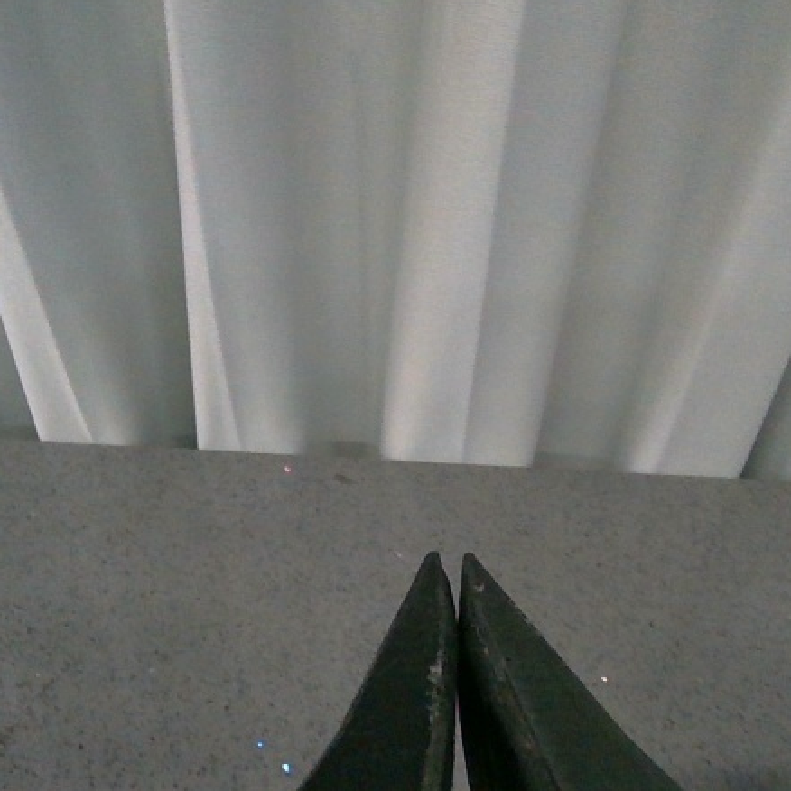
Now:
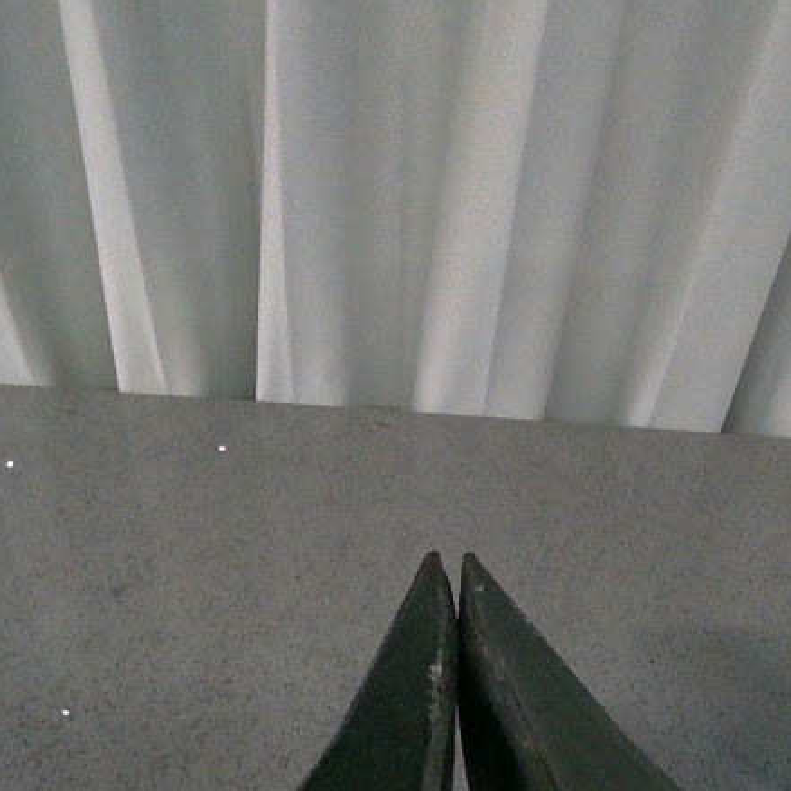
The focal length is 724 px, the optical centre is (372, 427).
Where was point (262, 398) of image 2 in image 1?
[204, 446]
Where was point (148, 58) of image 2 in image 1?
[24, 48]
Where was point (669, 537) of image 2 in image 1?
[684, 631]
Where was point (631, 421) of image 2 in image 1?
[635, 467]
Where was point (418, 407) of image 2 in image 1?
[386, 455]
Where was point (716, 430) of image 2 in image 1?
[734, 476]
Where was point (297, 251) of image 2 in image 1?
[228, 284]
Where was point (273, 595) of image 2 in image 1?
[196, 734]
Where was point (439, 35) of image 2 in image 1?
[393, 11]
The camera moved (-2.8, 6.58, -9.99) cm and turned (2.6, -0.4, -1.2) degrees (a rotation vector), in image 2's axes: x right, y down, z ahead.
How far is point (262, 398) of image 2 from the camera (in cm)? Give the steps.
Match in image 1: (204, 446)
Lens distortion: small
With the camera's turn undone = (204, 446) rotated by (-2.6, 0.4, 1.2) degrees = (208, 475)
Parallax in y = 475 − 398 = 77 px
Pixels from centre = 475 − 427 = 48 px
Depth = (focal length × move down − pixels from centre × move ahead) / parallax = (724 × 6.58 − 48 × (-9.99)) / 77 = (4763.92 − (-479.52)) / 77 = 5243.44 / 77 = 68.1 cm
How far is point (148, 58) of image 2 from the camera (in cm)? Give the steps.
Match in image 1: (24, 48)
Lens distortion: small
With the camera's turn undone = (24, 48) rotated by (-2.6, 0.4, 1.2) degrees = (45, 83)
Parallax in x = 45 − 148 = -103 px
Pixels from centre = 45 − 372 = -327 px
Depth = (focal length × move right − pixels from centre × move ahead) / parallax = (724 × (-2.8) − (-327) × (-9.99)) / (-103) = (-2027.2 − 3266.73) / (-103) = -5293.93 / (-103) = 51.4 cm
